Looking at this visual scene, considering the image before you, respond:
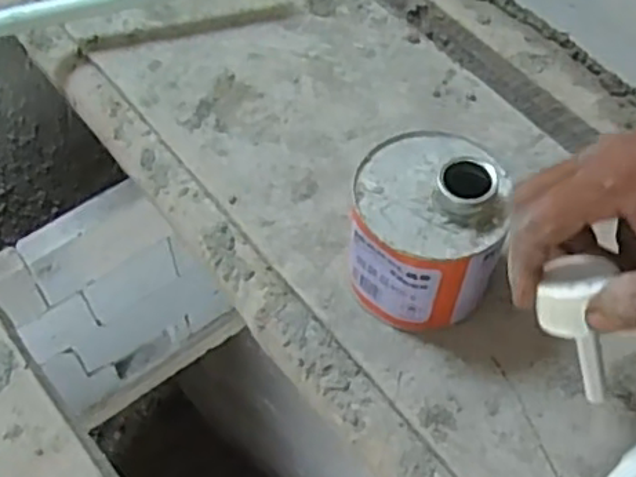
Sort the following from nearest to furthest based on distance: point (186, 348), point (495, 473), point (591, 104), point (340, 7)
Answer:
1. point (495, 473)
2. point (591, 104)
3. point (340, 7)
4. point (186, 348)

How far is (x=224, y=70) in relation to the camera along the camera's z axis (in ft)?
2.225

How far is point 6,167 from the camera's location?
256.6cm

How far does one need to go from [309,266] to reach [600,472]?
228mm

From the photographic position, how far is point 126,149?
25.72 inches

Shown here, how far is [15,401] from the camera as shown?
1.598ft

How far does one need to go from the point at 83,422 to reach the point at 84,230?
2.834ft

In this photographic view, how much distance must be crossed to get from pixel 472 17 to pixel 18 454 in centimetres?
52.6

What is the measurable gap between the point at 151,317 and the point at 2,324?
1.829m

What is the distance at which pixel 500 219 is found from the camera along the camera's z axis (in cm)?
47.4

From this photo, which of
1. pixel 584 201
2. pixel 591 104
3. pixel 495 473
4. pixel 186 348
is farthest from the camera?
pixel 186 348

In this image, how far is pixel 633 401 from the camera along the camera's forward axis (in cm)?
49.9

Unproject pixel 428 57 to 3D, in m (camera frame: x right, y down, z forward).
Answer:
(0.095, -0.157, 0.683)

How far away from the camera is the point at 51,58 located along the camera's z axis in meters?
0.725

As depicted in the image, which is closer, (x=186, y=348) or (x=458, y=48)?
(x=458, y=48)

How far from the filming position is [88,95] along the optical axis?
687 millimetres

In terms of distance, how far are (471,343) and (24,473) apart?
11.52 inches

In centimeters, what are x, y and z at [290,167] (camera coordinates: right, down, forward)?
(-2.2, -5.6, 61.4)

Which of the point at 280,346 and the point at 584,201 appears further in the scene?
the point at 280,346

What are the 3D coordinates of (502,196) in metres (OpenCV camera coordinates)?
(0.113, -0.026, 0.483)

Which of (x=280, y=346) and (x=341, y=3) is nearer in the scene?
(x=280, y=346)

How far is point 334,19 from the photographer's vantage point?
713 millimetres

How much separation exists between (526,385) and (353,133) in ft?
0.794
